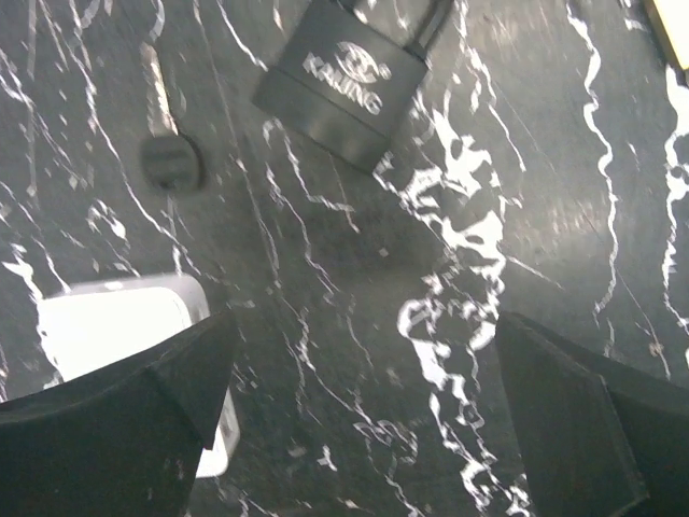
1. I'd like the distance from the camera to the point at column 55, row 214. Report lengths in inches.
Estimated at 9.0 inches.
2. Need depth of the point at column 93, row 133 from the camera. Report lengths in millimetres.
Maybe 216 millimetres.
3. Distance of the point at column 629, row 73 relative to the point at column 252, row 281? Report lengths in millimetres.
My estimate is 192 millimetres.
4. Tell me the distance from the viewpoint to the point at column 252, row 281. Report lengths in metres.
Depth: 0.232 metres.
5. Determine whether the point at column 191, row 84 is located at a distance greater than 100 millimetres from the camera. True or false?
True.
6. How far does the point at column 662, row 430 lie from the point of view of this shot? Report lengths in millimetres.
Approximately 62 millimetres.
